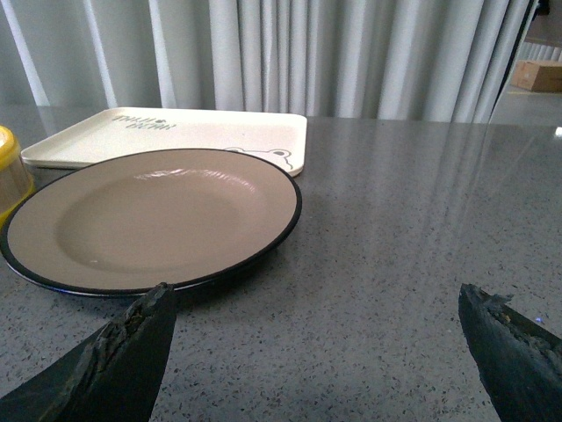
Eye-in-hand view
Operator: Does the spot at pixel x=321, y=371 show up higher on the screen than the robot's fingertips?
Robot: No.
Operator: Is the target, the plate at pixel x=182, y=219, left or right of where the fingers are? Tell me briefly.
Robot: left
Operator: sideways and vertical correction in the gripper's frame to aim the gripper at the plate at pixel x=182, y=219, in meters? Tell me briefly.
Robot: It's 0.099m left and 0.094m down.
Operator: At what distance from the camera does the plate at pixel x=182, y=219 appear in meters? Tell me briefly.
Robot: Around 0.320m.
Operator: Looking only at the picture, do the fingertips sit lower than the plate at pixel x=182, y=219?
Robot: Yes.
